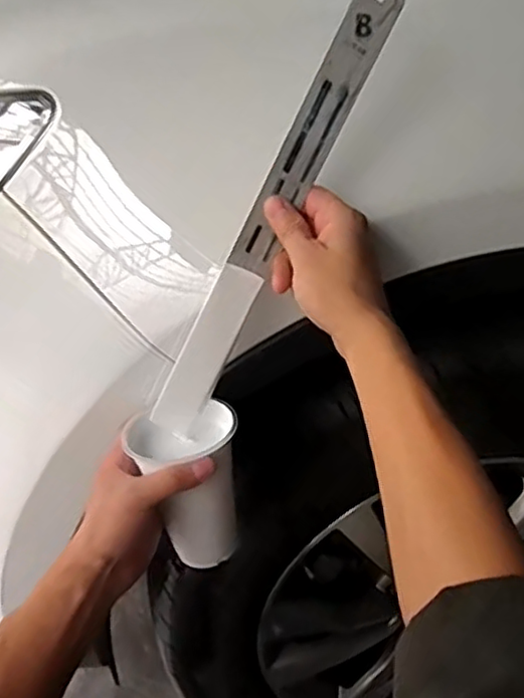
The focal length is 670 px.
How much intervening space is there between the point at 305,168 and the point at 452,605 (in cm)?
30.7

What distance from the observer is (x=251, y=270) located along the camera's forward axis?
499mm

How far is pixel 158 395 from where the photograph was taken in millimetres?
529

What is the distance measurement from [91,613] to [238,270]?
0.265 meters

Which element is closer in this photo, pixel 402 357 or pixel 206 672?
pixel 402 357

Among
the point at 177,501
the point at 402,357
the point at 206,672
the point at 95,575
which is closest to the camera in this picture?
the point at 402,357

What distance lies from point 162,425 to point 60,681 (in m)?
0.195

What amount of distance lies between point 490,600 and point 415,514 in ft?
0.278

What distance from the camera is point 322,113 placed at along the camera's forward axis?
1.531 ft

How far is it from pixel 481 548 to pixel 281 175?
0.928 feet

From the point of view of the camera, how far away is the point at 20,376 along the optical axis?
765mm

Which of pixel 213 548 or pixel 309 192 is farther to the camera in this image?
pixel 213 548

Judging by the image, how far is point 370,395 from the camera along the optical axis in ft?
1.383

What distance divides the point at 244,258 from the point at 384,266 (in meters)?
0.122

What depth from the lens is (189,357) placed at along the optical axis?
517 mm

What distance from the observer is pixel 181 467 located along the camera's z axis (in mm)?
489

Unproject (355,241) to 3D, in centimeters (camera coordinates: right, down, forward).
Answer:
(6.3, -7.2, 45.4)

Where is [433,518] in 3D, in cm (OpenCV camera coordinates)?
(9.9, 9.8, 37.4)

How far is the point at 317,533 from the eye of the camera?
0.713 m

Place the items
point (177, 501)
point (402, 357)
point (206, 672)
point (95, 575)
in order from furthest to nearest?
1. point (206, 672)
2. point (177, 501)
3. point (95, 575)
4. point (402, 357)

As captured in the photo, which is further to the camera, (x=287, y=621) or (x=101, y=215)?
(x=287, y=621)

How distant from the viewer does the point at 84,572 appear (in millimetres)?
463

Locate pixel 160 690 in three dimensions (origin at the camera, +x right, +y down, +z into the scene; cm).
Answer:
(-17.4, 58.4, 110.8)
